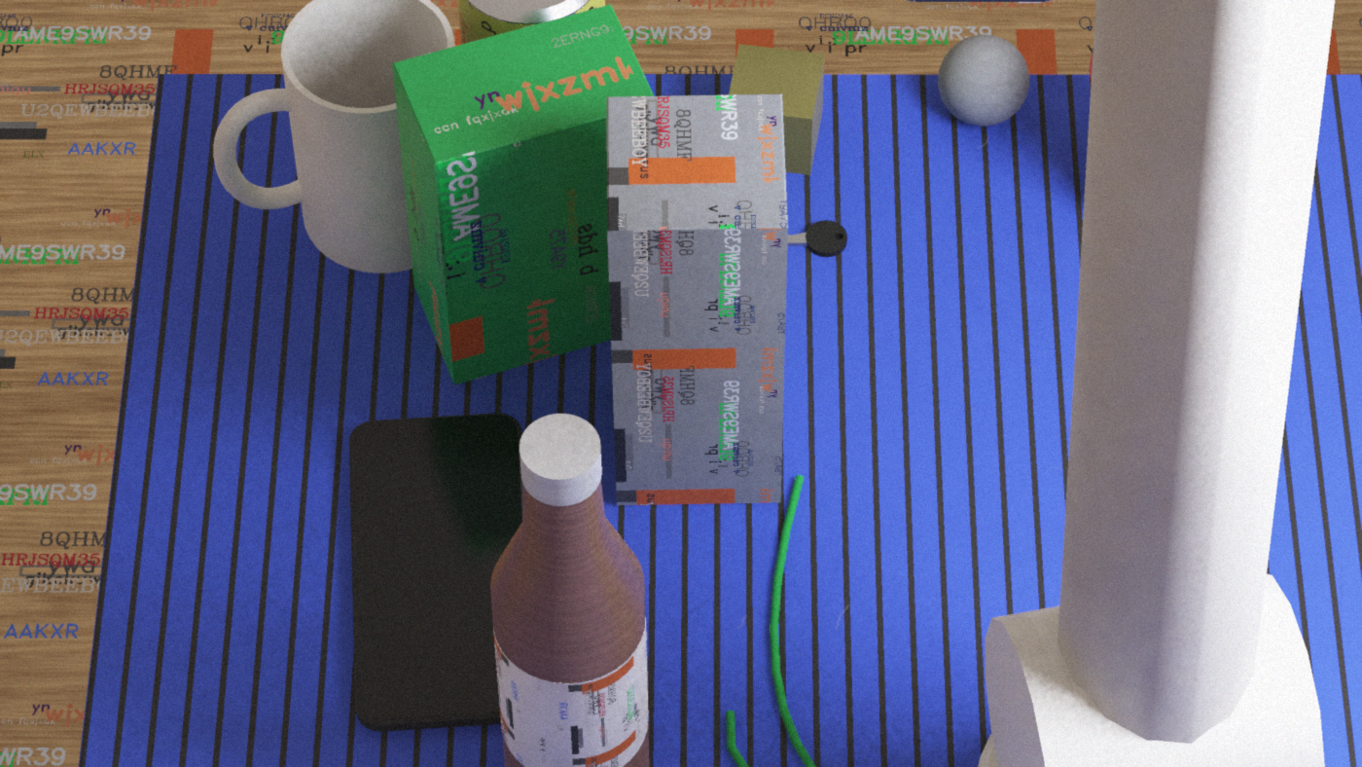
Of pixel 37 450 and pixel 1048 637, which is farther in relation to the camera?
pixel 37 450

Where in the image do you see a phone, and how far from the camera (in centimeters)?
[429, 566], 165.2 centimeters

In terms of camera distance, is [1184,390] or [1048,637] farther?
[1048,637]

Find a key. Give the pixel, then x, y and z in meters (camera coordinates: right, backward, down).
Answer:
[821, 238], at (0.065, -1.764, -0.066)

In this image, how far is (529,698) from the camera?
1.507m

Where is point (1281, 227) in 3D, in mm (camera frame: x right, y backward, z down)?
(199, -1270, -52)

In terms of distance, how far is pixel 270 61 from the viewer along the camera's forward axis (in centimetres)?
297.4

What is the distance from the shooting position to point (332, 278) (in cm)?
175.6

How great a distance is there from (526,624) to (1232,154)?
37.2 centimetres

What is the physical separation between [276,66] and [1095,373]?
1.717 metres

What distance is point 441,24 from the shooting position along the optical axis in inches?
66.99

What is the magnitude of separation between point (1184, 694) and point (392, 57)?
0.521 meters

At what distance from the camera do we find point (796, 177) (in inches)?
70.49

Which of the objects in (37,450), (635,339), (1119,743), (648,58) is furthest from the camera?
(648,58)

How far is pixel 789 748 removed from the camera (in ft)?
5.269

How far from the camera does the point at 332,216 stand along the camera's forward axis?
1734 millimetres

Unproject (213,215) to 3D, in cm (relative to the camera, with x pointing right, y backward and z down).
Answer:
(-21.7, -177.9, -7.8)

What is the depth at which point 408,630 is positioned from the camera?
1632 mm

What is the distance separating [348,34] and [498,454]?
0.677ft
